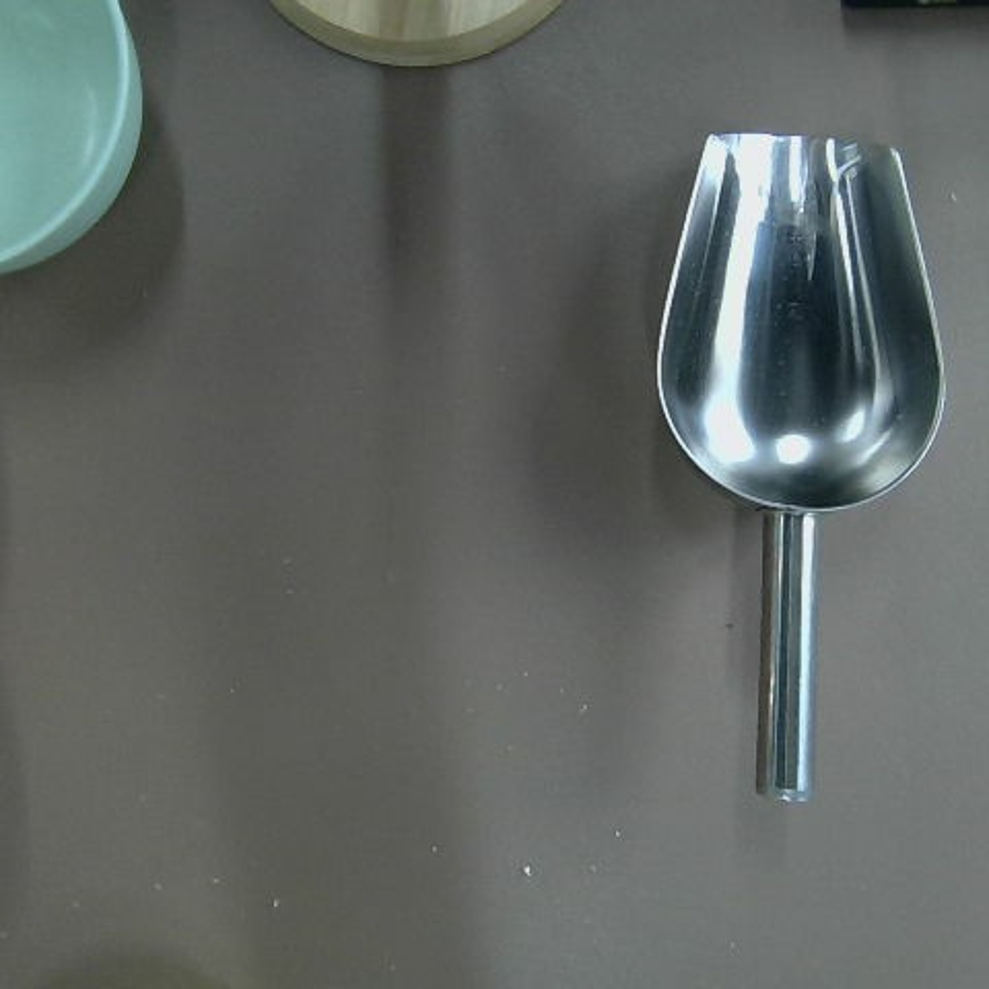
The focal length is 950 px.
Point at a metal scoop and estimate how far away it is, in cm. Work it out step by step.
Position in the image: (800, 371)
Edge pixels: (801, 137), (801, 800)
Size in pixels = 800 - 137 = 663 px
Physical size: about 23.3 cm
Distance = focal length * physical size / size in pixels = 950 * 23.3 / 663 = 33.4 cm
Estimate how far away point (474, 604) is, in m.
0.364
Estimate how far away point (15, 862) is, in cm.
36.6
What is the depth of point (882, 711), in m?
0.362
